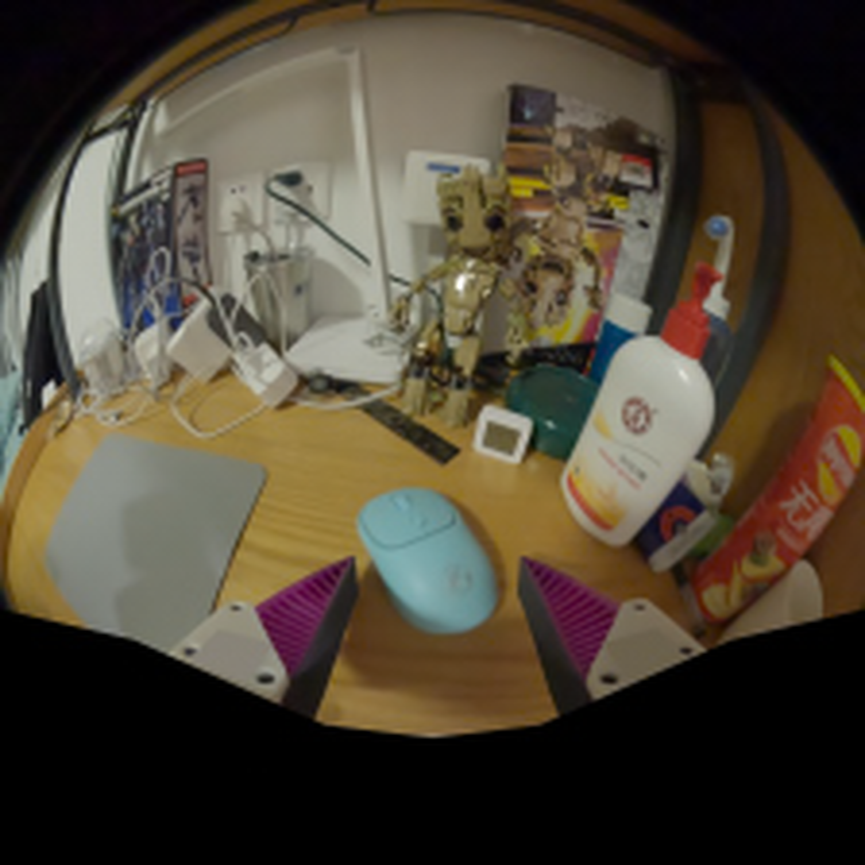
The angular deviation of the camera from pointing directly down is 50°.
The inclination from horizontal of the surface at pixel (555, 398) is 1°.
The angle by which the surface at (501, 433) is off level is 84°.
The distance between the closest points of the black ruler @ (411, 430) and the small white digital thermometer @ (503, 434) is 1.3 cm.
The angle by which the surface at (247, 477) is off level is 0°.
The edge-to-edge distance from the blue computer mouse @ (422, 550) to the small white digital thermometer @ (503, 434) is 8.0 cm.
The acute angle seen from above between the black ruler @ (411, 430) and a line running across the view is 42°.
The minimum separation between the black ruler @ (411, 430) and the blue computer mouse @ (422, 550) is 6.2 cm.
